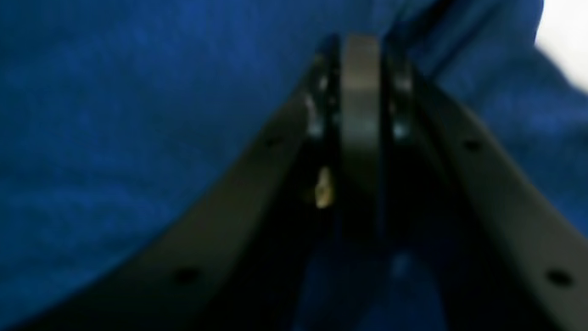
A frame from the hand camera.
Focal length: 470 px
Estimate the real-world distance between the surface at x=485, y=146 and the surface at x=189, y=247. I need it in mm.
51 mm

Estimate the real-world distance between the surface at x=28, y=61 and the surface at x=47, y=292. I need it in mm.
102 mm

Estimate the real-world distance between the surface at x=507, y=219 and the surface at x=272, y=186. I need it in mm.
36 mm

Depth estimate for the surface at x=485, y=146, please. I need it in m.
0.078 m

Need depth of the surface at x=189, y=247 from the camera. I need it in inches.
2.6 in

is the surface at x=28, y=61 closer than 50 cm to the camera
Yes

